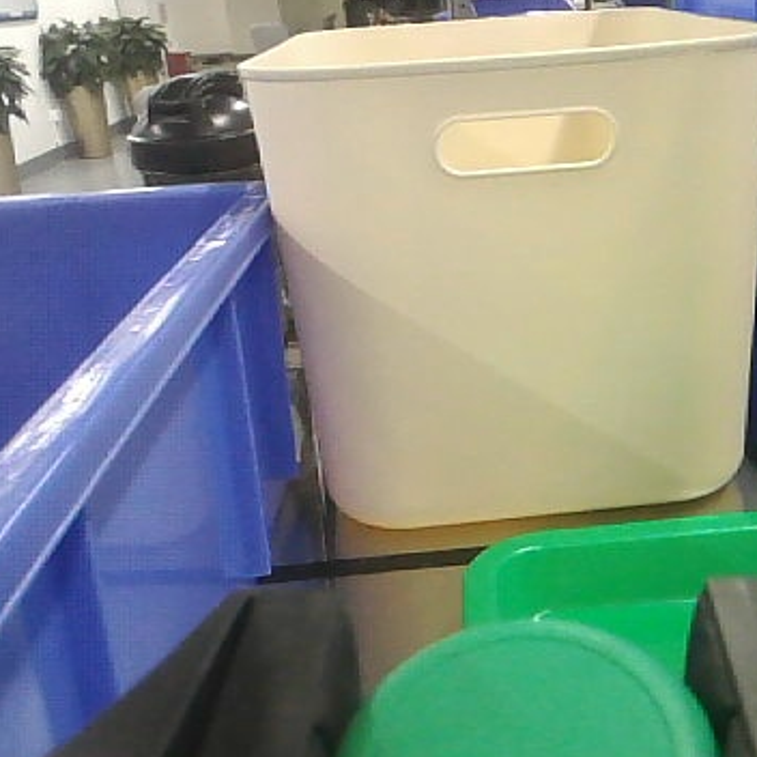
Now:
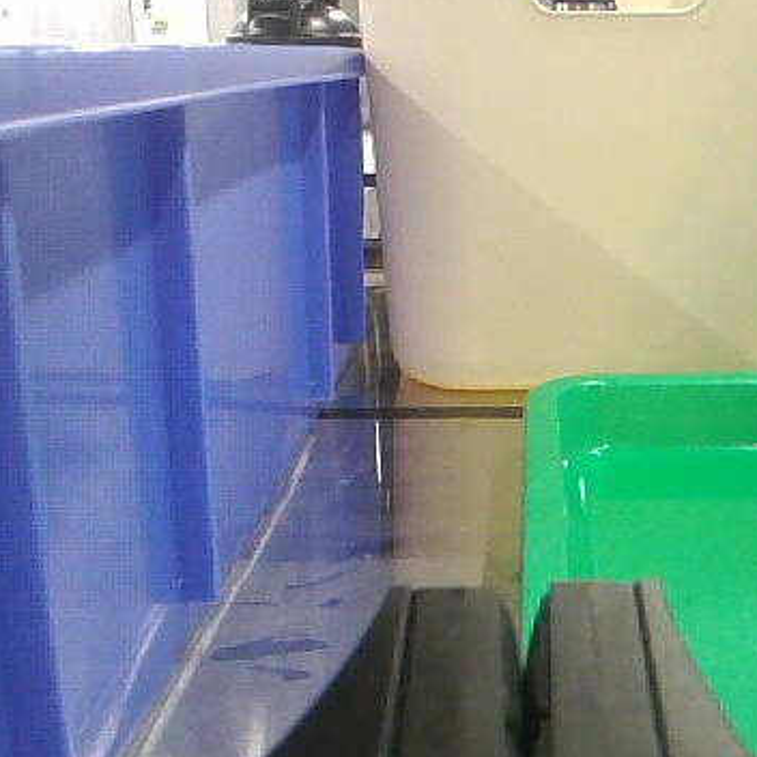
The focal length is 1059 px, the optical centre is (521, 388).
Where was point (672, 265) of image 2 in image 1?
[600, 400]
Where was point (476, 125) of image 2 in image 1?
[393, 285]
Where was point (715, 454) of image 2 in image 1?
[652, 612]
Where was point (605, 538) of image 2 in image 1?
hidden
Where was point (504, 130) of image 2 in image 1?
[422, 287]
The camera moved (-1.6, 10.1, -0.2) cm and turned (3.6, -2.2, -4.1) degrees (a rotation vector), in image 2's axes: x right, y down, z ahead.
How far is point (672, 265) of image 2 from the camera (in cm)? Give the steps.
Same point in image 1: (600, 400)
Lens distortion: small
Without the rotation = (600, 400) rotated by (-3.6, 2.2, 4.1) degrees = (638, 474)
Parallax in y = 474 - 265 = 209 px
Pixels from centre = 474 - 388 = 86 px
Depth = (focal length * move down - pixels from centre * move ahead) / parallax = (1059 * 10.1 - 86 * (-0.2)) / 209 = (10695.9 - (-17.2)) / 209 = 10713.1 / 209 = 51.3 cm
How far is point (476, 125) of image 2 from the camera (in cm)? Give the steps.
Same point in image 1: (393, 285)
Lens distortion: small
Without the rotation = (393, 285) rotated by (-3.6, 2.2, 4.1) degrees = (440, 345)
Parallax in y = 345 - 125 = 220 px
Pixels from centre = 345 - 388 = -43 px
Depth = (focal length * move down - pixels from centre * move ahead) / parallax = (1059 * 10.1 - (-43) * (-0.2)) / 220 = (10695.9 - 8.6) / 220 = 10687.3 / 220 = 48.6 cm
